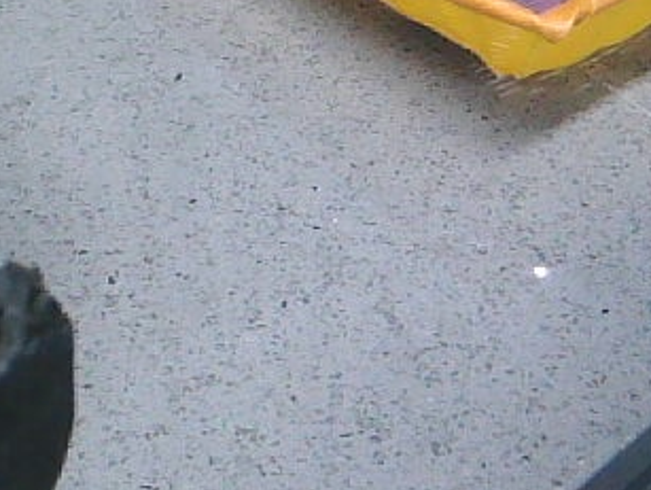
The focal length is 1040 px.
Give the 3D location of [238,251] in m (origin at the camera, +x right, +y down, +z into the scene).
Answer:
(-0.032, 0.002, 0.391)

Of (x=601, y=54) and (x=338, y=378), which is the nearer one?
(x=338, y=378)

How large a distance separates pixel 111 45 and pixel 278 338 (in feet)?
0.605

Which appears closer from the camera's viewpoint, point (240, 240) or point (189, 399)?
point (189, 399)

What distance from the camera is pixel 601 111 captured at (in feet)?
1.476

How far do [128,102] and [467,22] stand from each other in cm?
15.0

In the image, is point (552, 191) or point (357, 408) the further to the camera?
point (552, 191)

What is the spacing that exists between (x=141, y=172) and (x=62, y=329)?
1.058ft

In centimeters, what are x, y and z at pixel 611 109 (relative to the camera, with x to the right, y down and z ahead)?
(12.7, -6.0, 45.1)

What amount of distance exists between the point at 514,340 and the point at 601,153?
110mm

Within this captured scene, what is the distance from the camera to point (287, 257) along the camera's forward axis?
1.276 feet

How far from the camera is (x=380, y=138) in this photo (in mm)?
435

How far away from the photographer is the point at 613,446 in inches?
13.31

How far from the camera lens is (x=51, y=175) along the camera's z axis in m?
0.417

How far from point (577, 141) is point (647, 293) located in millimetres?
84

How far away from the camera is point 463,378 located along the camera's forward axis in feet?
1.162

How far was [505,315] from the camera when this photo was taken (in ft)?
1.224

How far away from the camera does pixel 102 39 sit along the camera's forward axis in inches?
18.81

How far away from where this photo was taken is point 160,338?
36.4cm

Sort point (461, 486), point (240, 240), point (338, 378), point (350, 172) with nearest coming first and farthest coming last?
point (461, 486) → point (338, 378) → point (240, 240) → point (350, 172)

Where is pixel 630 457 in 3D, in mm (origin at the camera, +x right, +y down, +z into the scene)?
(100, 69, 348)

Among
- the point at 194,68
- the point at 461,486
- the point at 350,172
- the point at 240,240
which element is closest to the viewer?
the point at 461,486

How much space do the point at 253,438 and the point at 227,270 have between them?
70 millimetres
